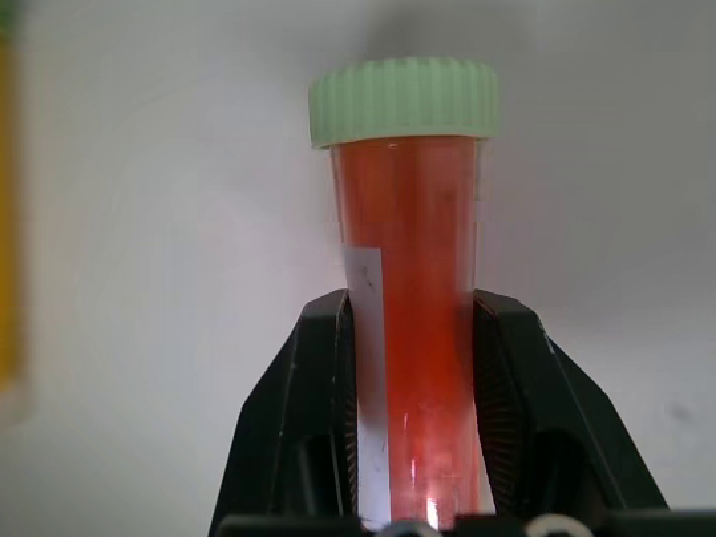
Which one is more distant from the lens: the spot at x=408, y=0 or the spot at x=416, y=126? Reply in plain English. The spot at x=408, y=0 is the more distant one.
The spot at x=221, y=19 or the red tube near x=407, y=340, which one's closer? Reply in plain English. The red tube near x=407, y=340.
Distance of the spot at x=574, y=433 from camera < 0.03 m? no
